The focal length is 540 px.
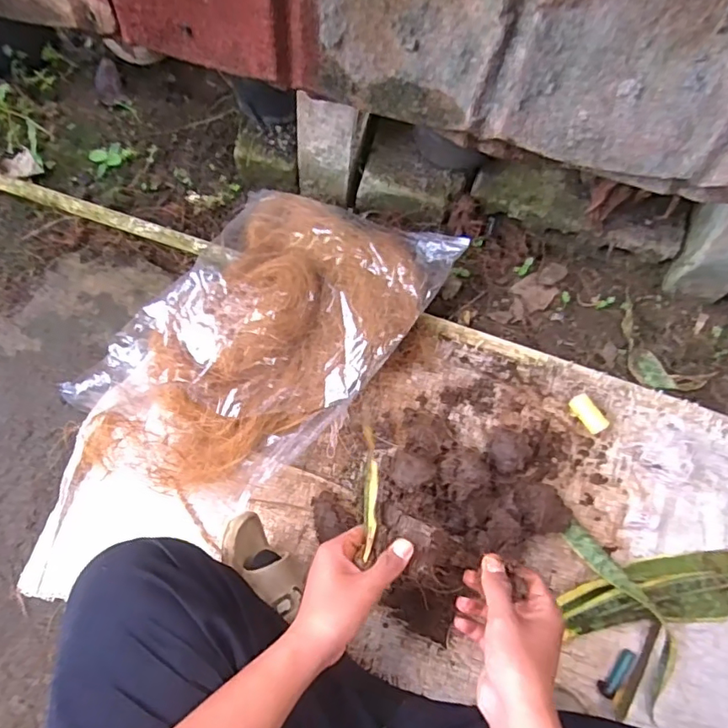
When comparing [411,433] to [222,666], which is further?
[411,433]

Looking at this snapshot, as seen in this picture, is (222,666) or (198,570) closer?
(222,666)

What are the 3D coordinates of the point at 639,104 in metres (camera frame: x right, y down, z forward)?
(0.231, -0.215, 0.527)

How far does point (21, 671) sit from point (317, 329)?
1.825 ft

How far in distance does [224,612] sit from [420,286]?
463mm

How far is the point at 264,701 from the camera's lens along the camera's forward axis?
36.3 cm

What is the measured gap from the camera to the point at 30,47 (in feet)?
2.96

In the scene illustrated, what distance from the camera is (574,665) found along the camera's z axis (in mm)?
640

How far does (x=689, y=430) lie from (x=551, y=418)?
179 millimetres

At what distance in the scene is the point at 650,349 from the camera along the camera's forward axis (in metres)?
0.82

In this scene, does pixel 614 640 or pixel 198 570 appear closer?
pixel 198 570

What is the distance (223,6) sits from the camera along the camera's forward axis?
0.56 meters

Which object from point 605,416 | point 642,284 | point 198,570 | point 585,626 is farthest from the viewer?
point 642,284

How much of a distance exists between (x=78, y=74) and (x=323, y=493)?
2.765 feet

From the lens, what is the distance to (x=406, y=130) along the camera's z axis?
84.8 centimetres

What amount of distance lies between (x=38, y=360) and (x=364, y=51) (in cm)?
57.2

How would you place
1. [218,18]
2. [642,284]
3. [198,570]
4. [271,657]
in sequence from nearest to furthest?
[271,657], [198,570], [218,18], [642,284]

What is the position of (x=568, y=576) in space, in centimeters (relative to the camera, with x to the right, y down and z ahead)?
(25.1, 26.9, 67.6)

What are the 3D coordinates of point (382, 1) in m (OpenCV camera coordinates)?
(0.011, -0.304, 0.515)

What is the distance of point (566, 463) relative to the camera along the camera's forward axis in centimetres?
74.5

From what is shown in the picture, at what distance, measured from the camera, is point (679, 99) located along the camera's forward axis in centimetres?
51.6

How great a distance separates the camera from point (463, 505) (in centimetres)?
65.5

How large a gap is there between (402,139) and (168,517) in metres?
0.63
